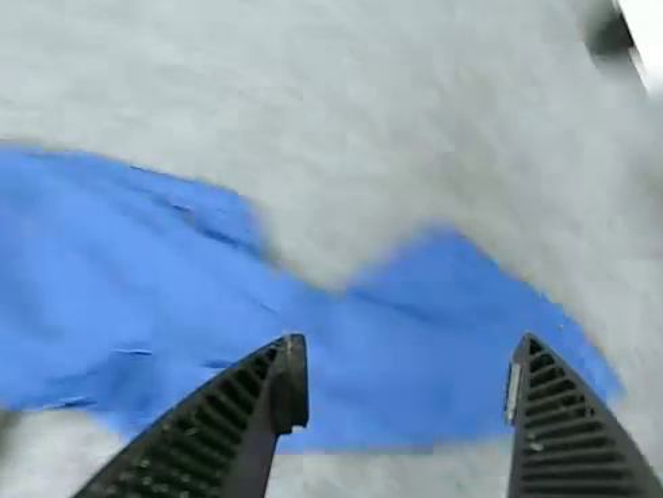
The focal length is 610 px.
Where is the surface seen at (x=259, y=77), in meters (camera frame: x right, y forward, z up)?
(-0.045, 0.388, 0.108)

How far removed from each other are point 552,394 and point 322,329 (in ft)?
0.74

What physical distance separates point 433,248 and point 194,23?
207 millimetres

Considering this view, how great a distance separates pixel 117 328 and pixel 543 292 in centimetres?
23.4

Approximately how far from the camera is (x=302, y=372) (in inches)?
4.93

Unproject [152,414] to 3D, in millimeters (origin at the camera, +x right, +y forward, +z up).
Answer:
(-88, 302, -81)

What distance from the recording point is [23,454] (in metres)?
0.32

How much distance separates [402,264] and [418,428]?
0.296 feet

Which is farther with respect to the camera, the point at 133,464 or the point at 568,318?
the point at 568,318

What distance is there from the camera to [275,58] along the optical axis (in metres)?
0.39

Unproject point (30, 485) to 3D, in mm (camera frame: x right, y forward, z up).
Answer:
(-152, 312, -119)

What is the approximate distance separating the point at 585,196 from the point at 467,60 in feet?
0.36

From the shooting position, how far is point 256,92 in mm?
386

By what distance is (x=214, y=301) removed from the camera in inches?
12.78

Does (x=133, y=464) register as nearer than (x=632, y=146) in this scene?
Yes

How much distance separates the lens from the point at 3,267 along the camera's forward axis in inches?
12.64

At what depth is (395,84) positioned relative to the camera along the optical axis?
384 millimetres

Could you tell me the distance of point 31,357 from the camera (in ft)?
1.01

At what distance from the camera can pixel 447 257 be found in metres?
0.35

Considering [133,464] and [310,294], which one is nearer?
[133,464]

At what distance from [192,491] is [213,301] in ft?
0.80
